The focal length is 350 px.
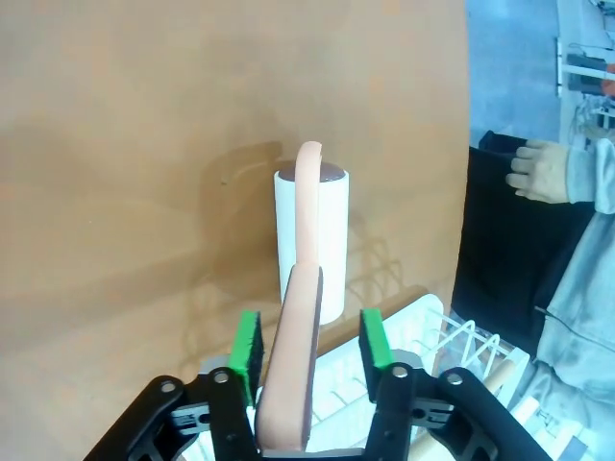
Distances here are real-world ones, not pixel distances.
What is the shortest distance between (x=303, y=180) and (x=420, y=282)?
9.38 inches

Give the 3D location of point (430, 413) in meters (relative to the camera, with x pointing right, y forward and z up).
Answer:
(0.039, 0.095, -0.056)

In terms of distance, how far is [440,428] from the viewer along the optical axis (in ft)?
0.319

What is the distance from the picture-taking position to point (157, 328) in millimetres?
211

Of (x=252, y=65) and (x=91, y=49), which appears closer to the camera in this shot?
(x=91, y=49)

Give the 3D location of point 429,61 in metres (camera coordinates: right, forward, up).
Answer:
(0.102, 0.254, 0.145)

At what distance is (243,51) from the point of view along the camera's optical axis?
178mm

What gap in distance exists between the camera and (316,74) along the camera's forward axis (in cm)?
20.8

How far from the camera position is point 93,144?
154 millimetres

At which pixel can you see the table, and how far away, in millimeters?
(116, 144), 161 millimeters

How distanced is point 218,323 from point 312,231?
0.379 ft

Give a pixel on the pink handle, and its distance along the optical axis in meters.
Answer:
(293, 385), 0.107 meters

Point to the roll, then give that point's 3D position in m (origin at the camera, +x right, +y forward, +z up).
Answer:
[332,240], at (0.015, 0.194, -0.003)

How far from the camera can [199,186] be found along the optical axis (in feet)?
0.639

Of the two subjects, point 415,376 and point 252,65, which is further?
point 252,65

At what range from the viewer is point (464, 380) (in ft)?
0.318

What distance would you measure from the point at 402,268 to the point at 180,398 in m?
0.265

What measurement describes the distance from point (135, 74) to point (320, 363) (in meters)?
0.266

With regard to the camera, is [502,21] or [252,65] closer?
[252,65]

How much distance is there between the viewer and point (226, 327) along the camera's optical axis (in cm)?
24.0
